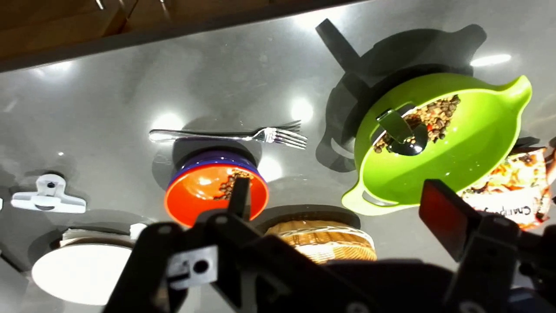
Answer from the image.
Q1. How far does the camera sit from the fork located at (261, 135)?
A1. 43.2 cm

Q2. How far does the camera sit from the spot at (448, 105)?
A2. 42.2 cm

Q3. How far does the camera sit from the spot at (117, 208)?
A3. 48.7 cm

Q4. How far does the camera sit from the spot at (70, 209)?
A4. 45.0 cm

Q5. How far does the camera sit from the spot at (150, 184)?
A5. 46.5 cm

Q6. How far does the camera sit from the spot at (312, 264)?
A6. 8.6 cm

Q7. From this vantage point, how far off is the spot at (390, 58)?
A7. 38.2 cm

